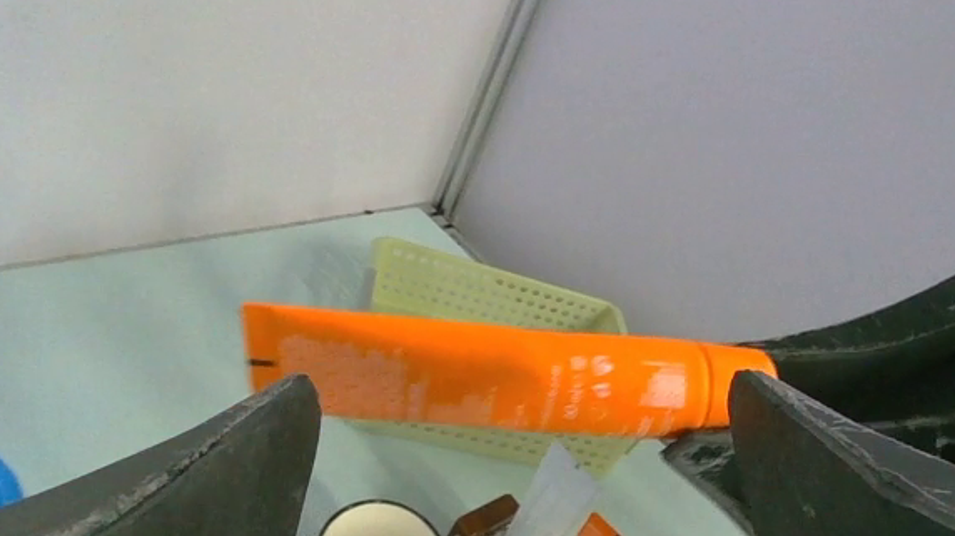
**Is the orange tube at x=393, y=366 less than 12cm from where the fingers end? Format: JSON**
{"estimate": true}

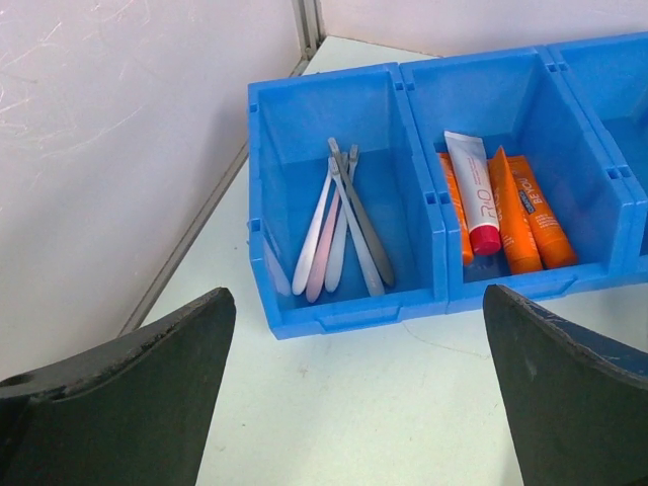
**Is the blue plastic bin at x=493, y=96 less than 29cm from where the fingers end? Format: JSON**
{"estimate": false}

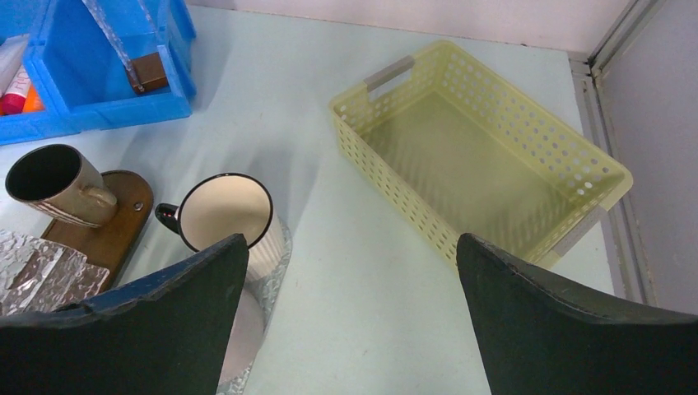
**Is the yellow basket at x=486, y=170 less than 79cm from where the fingers end? Format: JSON**
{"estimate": true}

